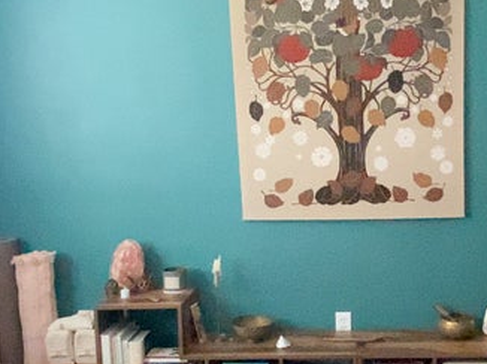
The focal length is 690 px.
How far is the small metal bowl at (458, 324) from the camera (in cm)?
316.0
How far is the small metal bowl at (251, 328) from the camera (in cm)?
317.4
